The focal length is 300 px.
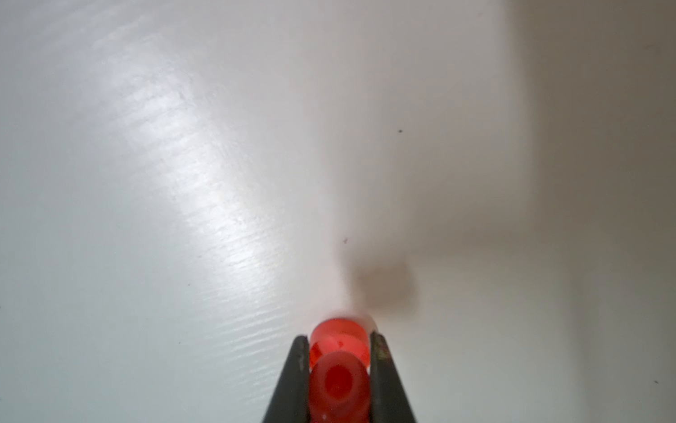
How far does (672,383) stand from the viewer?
0.161m

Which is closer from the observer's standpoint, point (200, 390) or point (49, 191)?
point (49, 191)

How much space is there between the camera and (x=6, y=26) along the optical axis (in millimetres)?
78

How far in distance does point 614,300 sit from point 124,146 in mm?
198

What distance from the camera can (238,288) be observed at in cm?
12.0

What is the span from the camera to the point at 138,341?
0.128 metres

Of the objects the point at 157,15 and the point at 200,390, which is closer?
the point at 157,15

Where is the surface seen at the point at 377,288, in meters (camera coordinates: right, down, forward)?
(0.016, 0.028, 0.125)

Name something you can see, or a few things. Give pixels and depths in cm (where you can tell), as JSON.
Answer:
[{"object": "red stamp", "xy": [340, 380], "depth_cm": 8.3}, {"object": "red cap", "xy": [342, 326]}]

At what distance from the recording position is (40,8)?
76mm

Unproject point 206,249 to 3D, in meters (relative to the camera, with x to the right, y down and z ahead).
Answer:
(-0.048, 0.012, 0.111)

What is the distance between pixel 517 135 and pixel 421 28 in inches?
1.84

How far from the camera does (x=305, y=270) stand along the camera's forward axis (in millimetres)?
119

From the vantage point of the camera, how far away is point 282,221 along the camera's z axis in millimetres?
108

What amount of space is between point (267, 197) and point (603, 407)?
20.1 centimetres

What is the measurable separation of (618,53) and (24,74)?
0.176 m

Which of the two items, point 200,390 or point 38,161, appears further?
point 200,390

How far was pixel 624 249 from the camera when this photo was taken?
0.123 m
